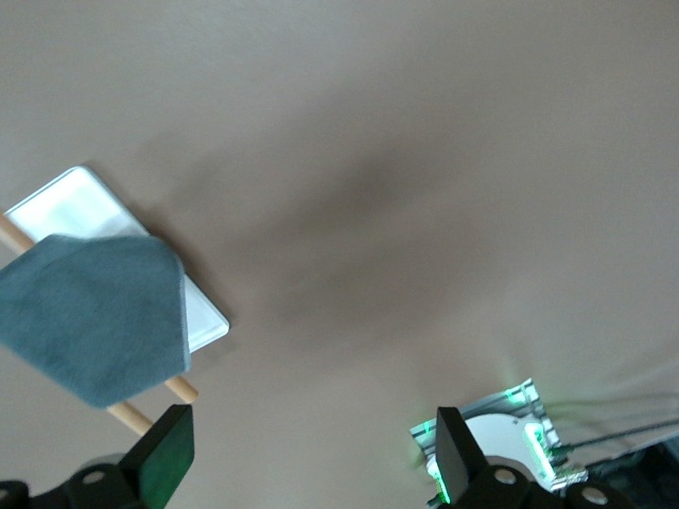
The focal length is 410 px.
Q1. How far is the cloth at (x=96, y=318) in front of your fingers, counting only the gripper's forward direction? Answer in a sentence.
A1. In the pointing direction, the distance still to close between the jaws and the cloth at (x=96, y=318) is 19.4 cm.

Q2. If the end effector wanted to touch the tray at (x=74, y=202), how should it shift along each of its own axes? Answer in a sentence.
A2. Relative to the jaws and in their own frame, the tray at (x=74, y=202) is 26.5 cm to the left, 9.8 cm up and 26.2 cm forward.

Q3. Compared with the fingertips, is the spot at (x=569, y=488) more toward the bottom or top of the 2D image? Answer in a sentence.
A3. The spot at (x=569, y=488) is closer to the bottom edge than the fingertips.

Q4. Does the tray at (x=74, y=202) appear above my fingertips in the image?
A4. Yes.

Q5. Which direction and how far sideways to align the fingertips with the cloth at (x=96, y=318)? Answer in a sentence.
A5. Measured left/right from the fingertips, the cloth at (x=96, y=318) sits 20.7 cm to the left.

